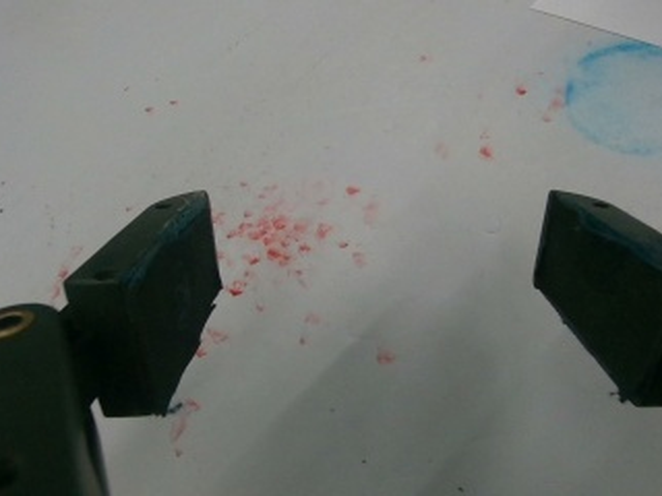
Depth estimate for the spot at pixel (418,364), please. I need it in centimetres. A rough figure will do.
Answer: 12 cm
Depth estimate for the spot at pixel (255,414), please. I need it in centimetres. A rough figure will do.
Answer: 12 cm
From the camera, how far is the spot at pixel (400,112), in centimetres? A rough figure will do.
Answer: 16 cm
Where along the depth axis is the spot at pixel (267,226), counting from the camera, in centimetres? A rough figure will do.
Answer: 15 cm
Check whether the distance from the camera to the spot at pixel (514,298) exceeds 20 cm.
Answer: no
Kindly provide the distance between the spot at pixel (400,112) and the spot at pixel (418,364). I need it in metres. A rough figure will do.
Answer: 0.09 m
